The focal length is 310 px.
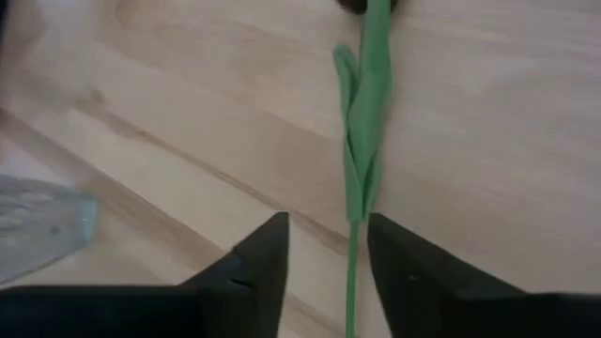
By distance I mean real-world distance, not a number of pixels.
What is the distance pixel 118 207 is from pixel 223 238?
102mm

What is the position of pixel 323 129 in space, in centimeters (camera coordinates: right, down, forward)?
(1.2, -2.4, 17.6)

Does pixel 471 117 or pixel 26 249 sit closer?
pixel 471 117

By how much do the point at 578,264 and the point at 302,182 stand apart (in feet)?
0.446

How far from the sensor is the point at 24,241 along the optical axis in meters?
0.197

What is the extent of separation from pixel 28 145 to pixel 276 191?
0.863ft

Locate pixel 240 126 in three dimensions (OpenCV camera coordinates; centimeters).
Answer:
(-4.0, -2.8, 19.7)

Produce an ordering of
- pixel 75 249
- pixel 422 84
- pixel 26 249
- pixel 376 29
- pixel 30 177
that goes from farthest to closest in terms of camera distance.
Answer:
1. pixel 30 177
2. pixel 75 249
3. pixel 26 249
4. pixel 422 84
5. pixel 376 29

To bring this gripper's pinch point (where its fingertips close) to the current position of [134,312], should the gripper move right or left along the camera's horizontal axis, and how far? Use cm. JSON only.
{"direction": "left", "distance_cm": 3.0}

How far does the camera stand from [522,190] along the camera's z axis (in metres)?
0.141

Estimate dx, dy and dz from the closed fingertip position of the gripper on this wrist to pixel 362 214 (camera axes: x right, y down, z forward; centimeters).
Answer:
(2.1, 0.5, 5.0)

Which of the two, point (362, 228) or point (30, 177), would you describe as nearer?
point (362, 228)

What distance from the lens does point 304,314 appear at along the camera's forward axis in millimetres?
181

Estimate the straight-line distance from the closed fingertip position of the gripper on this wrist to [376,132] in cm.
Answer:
6.0

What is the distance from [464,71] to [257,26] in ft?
0.407

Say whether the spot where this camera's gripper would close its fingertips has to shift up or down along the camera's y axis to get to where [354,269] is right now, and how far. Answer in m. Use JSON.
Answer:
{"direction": "down", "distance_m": 0.036}

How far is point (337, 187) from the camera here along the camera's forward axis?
173 millimetres

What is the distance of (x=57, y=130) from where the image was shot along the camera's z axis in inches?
10.51

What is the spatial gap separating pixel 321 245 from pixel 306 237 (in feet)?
0.034

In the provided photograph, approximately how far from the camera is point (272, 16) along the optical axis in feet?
0.616

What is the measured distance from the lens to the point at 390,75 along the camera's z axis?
141 mm

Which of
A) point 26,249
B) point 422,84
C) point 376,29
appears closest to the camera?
point 376,29

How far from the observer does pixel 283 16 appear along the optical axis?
185mm

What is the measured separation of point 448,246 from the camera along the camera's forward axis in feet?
0.500

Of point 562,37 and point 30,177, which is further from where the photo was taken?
point 30,177

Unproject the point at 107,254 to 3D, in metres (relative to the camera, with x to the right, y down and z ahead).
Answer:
(-0.159, 0.069, 0.245)

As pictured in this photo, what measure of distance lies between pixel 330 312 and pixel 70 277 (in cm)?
23.6
